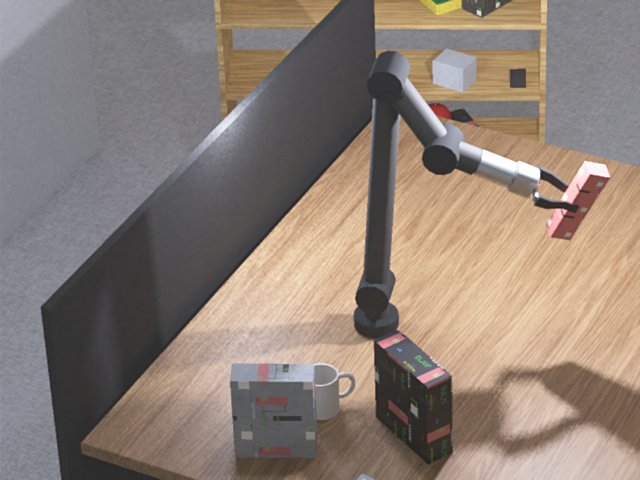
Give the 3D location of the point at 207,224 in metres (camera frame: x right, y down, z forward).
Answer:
(-0.236, -0.032, 5.612)

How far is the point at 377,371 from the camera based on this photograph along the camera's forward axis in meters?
5.23

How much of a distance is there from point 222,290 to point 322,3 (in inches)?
46.38

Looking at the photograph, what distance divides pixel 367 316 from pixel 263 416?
448mm

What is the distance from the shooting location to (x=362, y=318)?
18.079ft

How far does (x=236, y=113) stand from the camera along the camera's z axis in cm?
562.2

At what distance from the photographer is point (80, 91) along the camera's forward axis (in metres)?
7.07

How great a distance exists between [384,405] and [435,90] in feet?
5.11

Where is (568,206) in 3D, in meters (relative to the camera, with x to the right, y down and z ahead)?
(0.485, -0.065, 5.231)

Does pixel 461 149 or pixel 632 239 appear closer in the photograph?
pixel 461 149

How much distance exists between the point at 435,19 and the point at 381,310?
125.5 cm

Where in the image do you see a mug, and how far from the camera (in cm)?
[329, 390], 526.6 cm

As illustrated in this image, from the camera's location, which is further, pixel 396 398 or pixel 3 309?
pixel 3 309

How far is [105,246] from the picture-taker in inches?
206.66

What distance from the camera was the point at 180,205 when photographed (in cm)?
547.7

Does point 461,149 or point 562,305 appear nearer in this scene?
point 461,149

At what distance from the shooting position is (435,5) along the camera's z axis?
21.387 feet

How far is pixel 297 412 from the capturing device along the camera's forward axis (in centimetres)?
514.5
